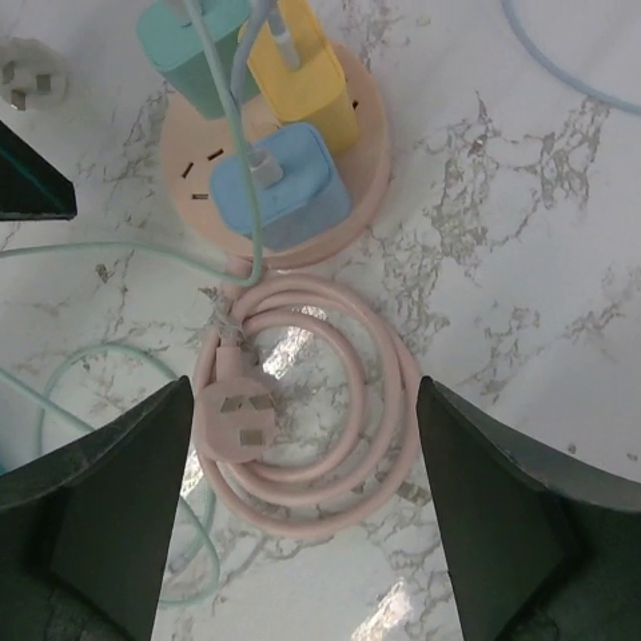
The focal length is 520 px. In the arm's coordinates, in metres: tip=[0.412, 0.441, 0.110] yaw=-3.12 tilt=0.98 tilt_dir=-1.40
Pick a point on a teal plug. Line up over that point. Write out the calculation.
Teal plug: pixel (171, 43)
Going straight down, the gripper lands at: (345, 387)
Offset right in the picture: about -0.052 m
Offset up in the picture: about 0.124 m
Picture right, in the arm's axes = (cos(yaw), sin(yaw)) = (cos(-3.12), sin(-3.12)) = (-1.000, -0.022)
Picture up, in the arm's axes = (-sin(yaw), cos(yaw)) = (0.022, -1.000)
Move = offset right * picture right + offset up * picture up = -0.052 * (-1.000, -0.022) + 0.124 * (0.022, -1.000) = (0.055, -0.123) m
Goal = tip + move = (0.412, 0.441) + (0.055, -0.123) = (0.467, 0.318) m
Distance to move = sqrt(0.055^2 + (-0.123)^2) = 0.135 m
Lined up already (within 0.02 m)? 0.135 >= 0.02, so no
